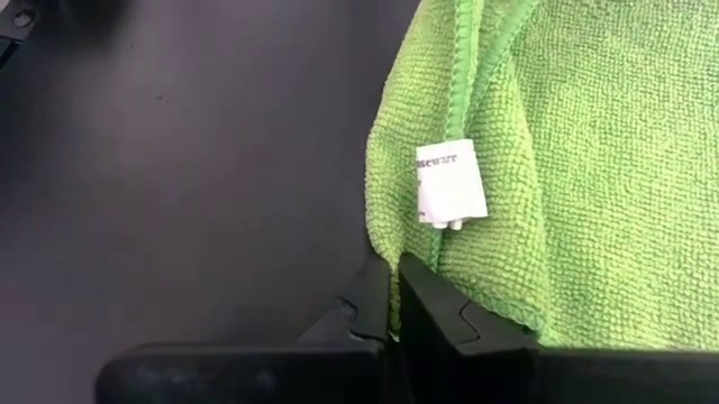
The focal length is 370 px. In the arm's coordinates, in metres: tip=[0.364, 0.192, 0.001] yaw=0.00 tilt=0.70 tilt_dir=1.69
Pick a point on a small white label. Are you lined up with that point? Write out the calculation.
Small white label: at (449, 185)
Going straight down, the gripper lands at: (396, 267)
Offset right in the image: about 0.016 m
Offset up in the image: about 0.019 m
Image right, in the arm's axes = (cos(yaw), sin(yaw)) = (cos(0.00), sin(0.00)) = (1.000, 0.000)
Image up, in the arm's axes = (-sin(yaw), cos(yaw)) = (0.000, 1.000)
Move = offset right * image right + offset up * image up = 0.016 * (1.000, 0.000) + 0.019 * (0.000, 1.000) = (0.016, 0.019) m
New position = tip + move = (0.364, 0.192) + (0.016, 0.019) = (0.380, 0.211) m
Length of the move = sqrt(0.016^2 + 0.019^2) = 0.025 m
Lined up (within 0.02 m)? 0.025 >= 0.02, so no
